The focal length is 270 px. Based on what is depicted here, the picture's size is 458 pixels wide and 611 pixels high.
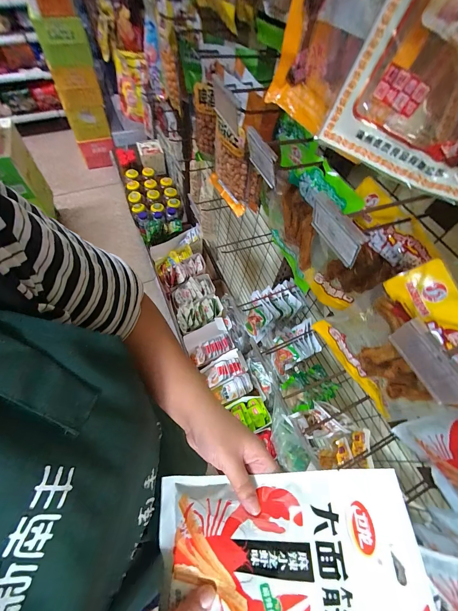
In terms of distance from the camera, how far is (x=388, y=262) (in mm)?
354

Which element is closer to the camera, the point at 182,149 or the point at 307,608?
the point at 307,608

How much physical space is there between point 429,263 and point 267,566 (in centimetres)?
32.3

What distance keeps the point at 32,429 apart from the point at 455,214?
472 mm

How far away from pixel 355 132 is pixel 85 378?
1.005 feet

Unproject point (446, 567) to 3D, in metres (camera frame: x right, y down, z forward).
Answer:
(0.237, 0.286, 0.291)

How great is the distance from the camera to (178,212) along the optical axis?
4.792 feet

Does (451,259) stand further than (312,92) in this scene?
Yes

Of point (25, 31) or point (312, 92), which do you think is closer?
point (312, 92)

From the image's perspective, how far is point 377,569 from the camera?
212 millimetres

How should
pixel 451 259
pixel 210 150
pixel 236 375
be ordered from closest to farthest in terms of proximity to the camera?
pixel 451 259
pixel 210 150
pixel 236 375

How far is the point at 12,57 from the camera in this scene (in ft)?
4.936

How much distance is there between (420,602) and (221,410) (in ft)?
0.686

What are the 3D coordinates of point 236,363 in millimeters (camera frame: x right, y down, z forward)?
(31, 244, 1116)

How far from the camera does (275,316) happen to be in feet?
2.142

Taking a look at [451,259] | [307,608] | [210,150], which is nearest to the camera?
[307,608]

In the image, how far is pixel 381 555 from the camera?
21.6 centimetres

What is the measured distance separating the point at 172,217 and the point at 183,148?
0.529 m

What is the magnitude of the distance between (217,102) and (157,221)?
102.5cm

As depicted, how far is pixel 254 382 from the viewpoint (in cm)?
110.3

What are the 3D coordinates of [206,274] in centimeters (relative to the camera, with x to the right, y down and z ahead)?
(-10.6, -14.1, 123.7)

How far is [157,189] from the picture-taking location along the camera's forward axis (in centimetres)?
146.6

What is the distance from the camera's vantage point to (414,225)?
1.022 feet
